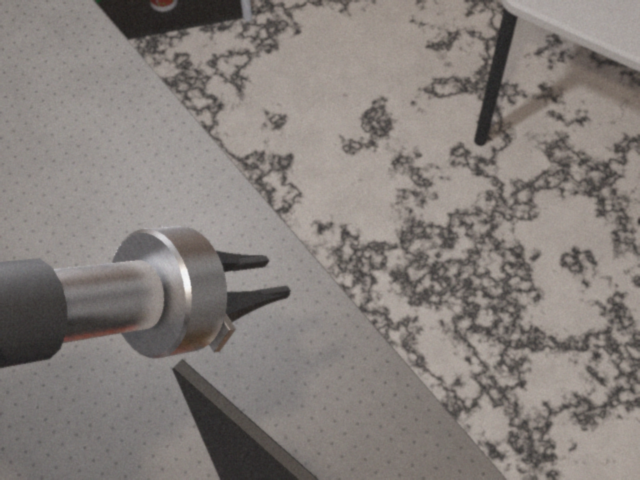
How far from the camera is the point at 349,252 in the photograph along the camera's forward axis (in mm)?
1978

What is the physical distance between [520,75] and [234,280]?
130.3 centimetres

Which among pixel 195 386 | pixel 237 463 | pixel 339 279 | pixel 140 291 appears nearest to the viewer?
pixel 195 386

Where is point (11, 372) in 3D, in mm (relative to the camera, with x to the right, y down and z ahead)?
(-324, 139, 1021)

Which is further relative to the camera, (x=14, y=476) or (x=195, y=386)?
(x=14, y=476)

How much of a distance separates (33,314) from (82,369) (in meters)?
0.53

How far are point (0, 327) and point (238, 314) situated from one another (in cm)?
17.5

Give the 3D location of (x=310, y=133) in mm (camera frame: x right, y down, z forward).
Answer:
(-21, -231, 2113)

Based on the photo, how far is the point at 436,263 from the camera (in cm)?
196.4

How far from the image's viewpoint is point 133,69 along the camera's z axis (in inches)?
47.29

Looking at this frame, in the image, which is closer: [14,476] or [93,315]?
[93,315]

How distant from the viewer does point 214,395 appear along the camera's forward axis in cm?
52.3

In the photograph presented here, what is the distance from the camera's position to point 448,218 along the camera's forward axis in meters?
2.01

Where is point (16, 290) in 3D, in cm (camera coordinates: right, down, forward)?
(-15.7, 2.6, 50.4)

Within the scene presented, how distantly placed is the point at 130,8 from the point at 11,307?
1.88 meters

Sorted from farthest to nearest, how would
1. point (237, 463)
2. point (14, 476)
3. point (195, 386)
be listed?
point (14, 476) > point (237, 463) > point (195, 386)

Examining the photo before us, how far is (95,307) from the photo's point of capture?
0.55 meters

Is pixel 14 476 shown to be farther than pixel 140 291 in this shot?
Yes

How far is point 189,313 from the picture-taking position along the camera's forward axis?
574mm

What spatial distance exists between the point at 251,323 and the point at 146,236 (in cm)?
46.0

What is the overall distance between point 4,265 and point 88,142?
658 millimetres

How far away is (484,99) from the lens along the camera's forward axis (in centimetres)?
195.4

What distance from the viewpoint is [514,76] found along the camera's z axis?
2176mm
